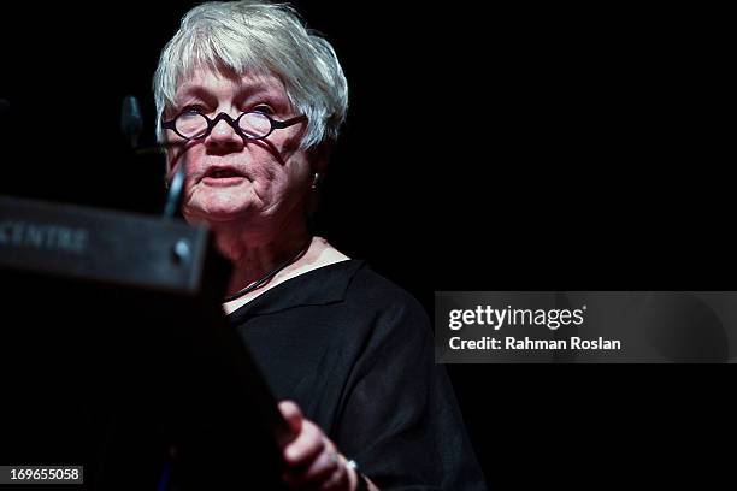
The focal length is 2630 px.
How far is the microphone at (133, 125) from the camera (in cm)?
209.2
